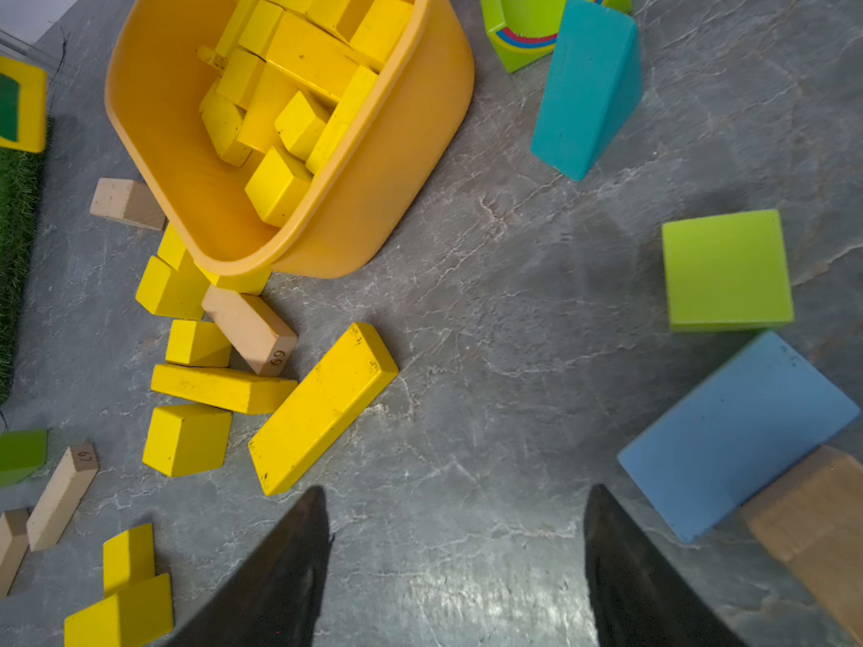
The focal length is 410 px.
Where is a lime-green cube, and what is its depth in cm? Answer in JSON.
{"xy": [725, 269], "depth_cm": 11.8}
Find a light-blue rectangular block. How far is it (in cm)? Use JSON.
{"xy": [739, 433], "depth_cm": 12.1}
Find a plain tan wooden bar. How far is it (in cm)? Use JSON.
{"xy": [250, 331], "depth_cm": 23.3}
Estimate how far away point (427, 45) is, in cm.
15.6
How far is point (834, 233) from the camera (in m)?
0.131
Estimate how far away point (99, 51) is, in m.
0.469
